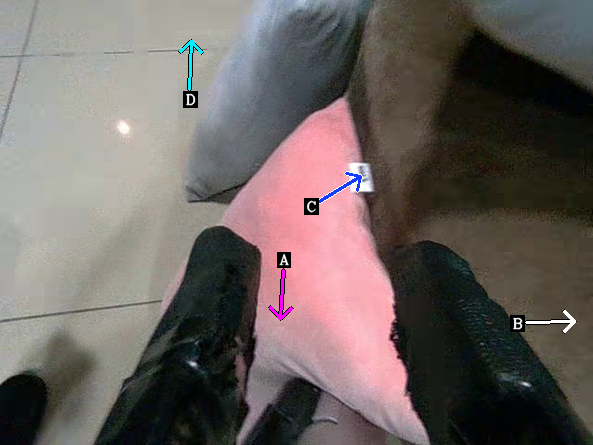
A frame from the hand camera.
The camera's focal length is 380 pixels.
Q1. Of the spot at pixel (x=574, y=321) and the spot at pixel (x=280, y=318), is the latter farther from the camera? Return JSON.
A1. {"value": true}

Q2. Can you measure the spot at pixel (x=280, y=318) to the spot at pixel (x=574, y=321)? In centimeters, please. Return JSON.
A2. {"value_cm": 16.3}

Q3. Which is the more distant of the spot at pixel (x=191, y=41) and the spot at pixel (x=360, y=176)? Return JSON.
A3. {"value": "spot at pixel (x=191, y=41)"}

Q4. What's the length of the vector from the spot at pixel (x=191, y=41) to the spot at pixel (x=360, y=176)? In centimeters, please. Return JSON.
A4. {"value_cm": 74.5}

